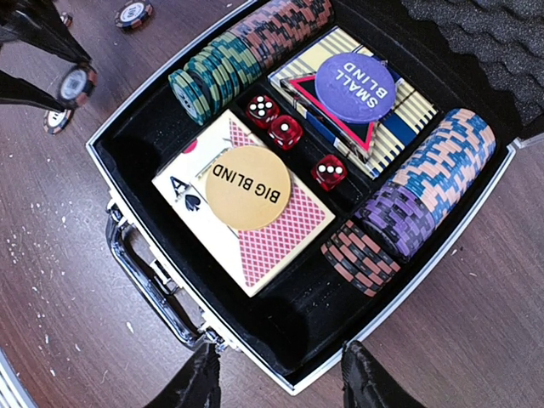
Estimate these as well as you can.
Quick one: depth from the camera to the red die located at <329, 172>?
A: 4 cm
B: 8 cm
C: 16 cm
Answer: C
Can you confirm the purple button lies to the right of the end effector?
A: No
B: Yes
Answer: B
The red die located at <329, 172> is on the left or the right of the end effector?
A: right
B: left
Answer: A
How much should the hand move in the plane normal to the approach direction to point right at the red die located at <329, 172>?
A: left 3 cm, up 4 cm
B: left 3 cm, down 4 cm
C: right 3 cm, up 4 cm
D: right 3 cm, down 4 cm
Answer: C
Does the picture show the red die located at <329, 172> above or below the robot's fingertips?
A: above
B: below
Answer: A
